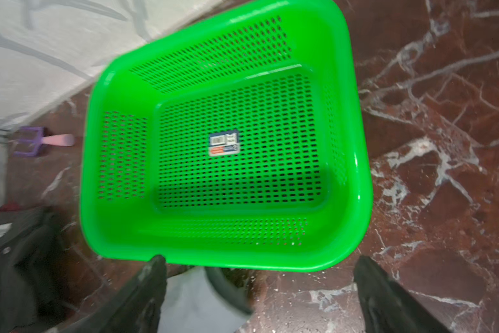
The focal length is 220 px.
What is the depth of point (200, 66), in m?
0.334
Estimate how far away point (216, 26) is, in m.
0.271
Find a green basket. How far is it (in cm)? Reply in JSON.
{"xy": [89, 180], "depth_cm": 32.2}
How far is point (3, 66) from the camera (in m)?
0.462
